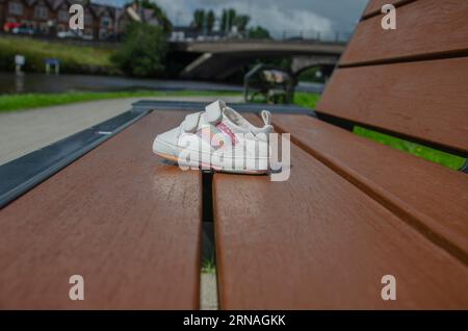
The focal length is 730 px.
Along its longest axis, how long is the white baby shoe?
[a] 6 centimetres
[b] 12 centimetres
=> b
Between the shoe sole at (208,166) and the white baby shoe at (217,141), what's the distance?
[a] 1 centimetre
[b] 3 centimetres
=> b
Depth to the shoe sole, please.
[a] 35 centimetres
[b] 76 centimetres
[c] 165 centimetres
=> b
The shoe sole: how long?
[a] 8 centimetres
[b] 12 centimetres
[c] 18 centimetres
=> b
